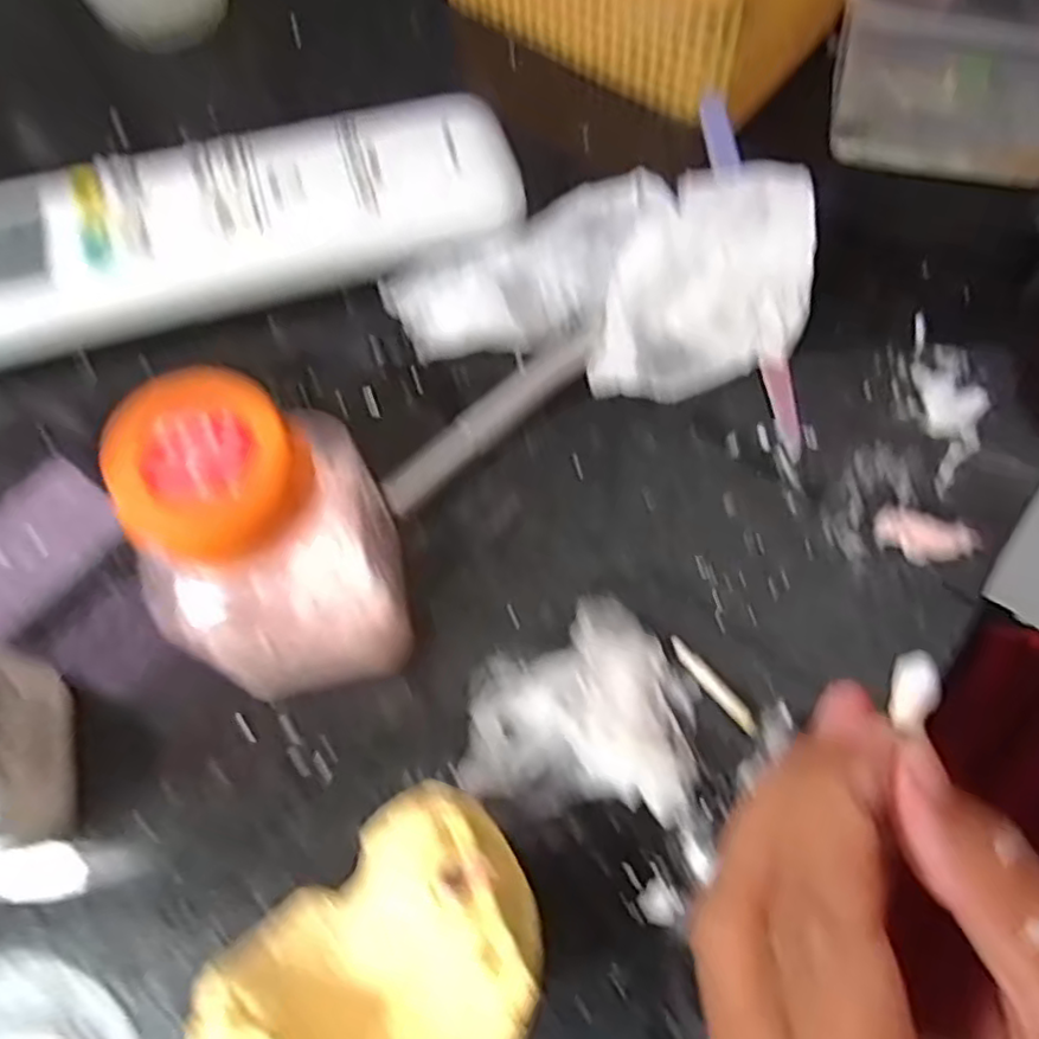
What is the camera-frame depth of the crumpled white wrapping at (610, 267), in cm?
22.6
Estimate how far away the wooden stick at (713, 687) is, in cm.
18.5
